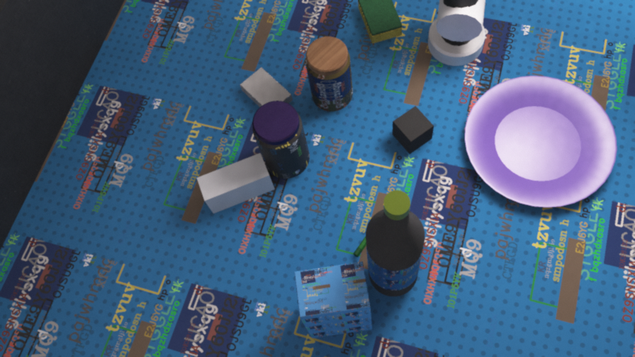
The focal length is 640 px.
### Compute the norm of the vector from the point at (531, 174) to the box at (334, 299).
41.8 cm.

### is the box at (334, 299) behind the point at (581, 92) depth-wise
Nope.

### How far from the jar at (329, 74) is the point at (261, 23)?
26.7 cm.

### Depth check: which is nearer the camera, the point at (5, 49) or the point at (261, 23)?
The point at (5, 49).

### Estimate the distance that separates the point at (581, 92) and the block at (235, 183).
59.1 cm.

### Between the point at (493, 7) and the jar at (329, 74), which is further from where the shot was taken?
The point at (493, 7).

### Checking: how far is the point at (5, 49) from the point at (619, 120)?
98.3 cm.

